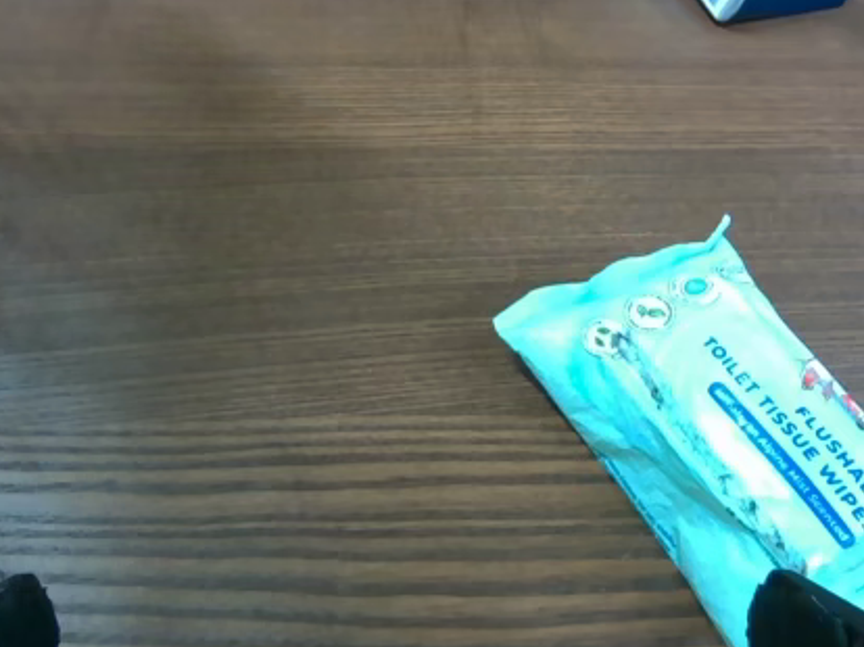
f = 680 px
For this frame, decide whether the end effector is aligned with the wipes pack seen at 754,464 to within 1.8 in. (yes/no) no
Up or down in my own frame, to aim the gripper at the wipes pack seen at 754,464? down
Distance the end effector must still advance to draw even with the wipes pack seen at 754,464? approximately 7.5 cm
